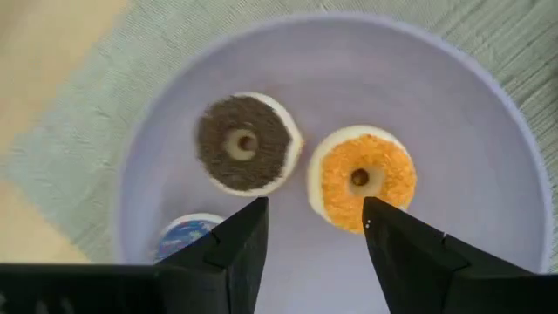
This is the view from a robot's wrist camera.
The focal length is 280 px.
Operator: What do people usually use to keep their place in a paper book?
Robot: A bookmark.
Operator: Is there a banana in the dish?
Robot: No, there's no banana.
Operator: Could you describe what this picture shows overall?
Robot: A round, pale purple dish holds small ring-shaped items that look like donuts, one with a dark brown top and one with an orange top, plus a partly hidden item with blue on it. Two black gripper fingers reach in from the bottom edge. The dish rests on a greyish woven-looking surface, with a tan area at the left.
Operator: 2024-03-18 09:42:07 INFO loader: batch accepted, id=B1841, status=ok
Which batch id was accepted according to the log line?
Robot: The accepted batch id is B1841.
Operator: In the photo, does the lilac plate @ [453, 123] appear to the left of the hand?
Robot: no
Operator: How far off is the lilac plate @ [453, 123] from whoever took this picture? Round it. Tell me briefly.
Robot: Close to 13 centimetres.
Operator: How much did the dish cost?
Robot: The photo doesn't show what the dish cost, so I can't tell.
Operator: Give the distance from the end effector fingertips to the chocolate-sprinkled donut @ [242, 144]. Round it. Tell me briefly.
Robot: 4 centimetres from the fingertips.
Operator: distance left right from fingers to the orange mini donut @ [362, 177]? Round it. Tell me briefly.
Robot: Something like 3 centimetres to the right.
